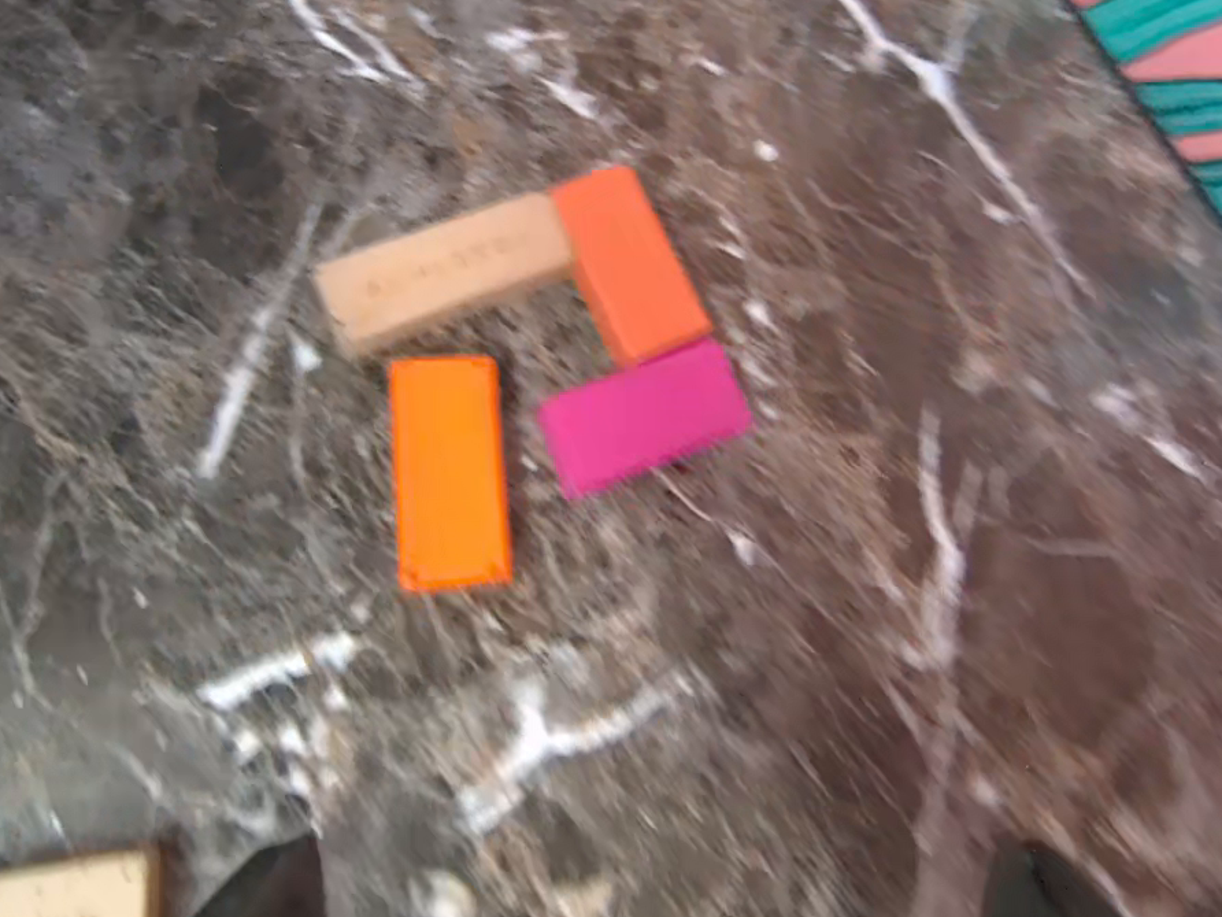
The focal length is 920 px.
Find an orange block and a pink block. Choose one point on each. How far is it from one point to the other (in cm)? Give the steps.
Orange block: pixel (634, 280), depth ~ 29.0 cm
Pink block: pixel (671, 406), depth ~ 27.9 cm
Gap in the image plane ~ 3.8 cm
Depth gap = 29.0 - 27.9 = 1.1 cm
Total distance = sqrt(gap in the image plane**2 + depth gap**2) = sqrt(3.8**2 + 1.1**2) = 4.0 cm
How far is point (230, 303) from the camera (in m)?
0.270
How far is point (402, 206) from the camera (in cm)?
29.3
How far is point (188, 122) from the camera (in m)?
0.284
